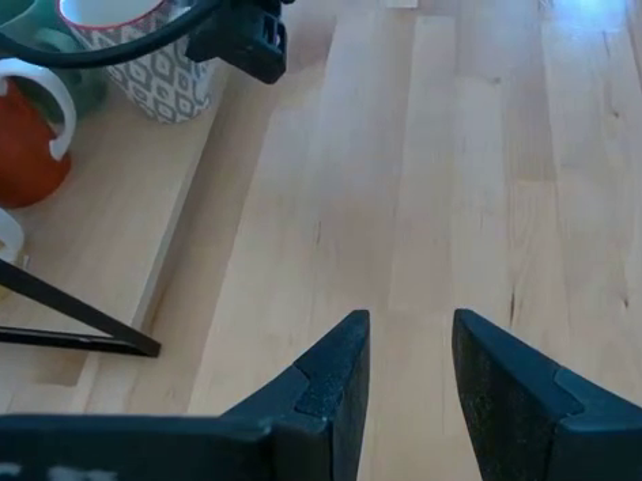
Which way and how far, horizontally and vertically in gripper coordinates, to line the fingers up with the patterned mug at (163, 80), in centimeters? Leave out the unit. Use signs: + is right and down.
[-18.0, -6.3]
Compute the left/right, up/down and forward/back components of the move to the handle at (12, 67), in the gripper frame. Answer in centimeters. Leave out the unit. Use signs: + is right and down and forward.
[-24.8, -7.0, 21.7]
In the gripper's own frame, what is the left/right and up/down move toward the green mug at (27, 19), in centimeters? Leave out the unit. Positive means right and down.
[-26.7, -10.6]
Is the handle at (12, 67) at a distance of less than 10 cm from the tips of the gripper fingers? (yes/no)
no
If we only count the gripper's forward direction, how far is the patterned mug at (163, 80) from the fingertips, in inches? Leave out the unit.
11.4
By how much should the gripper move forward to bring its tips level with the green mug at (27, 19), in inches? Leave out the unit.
10.6
